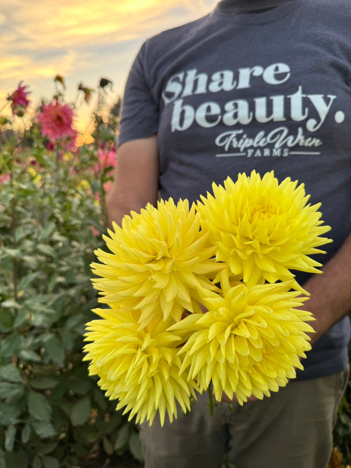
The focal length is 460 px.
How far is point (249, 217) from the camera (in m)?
0.607
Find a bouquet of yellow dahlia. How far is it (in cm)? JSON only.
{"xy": [212, 279], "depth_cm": 65.5}
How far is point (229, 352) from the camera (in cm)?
59.5
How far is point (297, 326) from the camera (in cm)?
60.8
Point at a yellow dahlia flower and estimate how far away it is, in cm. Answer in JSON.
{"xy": [245, 339], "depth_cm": 60.5}
